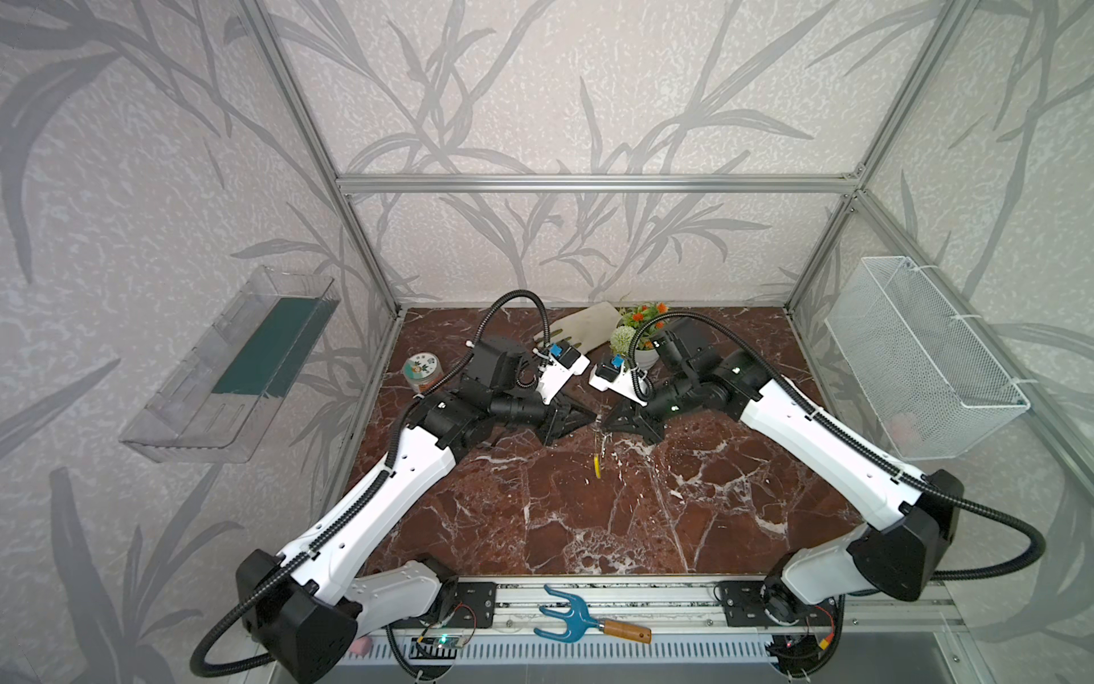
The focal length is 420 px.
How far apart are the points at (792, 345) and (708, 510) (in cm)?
55.4
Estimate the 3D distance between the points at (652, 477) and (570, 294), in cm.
59.4
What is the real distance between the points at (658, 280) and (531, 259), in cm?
37.6
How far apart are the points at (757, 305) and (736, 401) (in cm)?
86.8
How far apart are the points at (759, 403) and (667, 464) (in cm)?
47.3
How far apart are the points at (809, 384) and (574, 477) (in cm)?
65.2
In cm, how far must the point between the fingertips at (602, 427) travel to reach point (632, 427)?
5.3
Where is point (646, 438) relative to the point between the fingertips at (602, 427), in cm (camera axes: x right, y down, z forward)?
6.2, 0.2, -6.9
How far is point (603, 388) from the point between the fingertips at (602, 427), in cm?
10.1
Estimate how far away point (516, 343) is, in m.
0.59
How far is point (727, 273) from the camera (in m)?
1.21
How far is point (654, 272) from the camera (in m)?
1.20
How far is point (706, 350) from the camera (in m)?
0.58
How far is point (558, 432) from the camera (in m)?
0.61
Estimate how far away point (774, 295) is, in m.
1.27
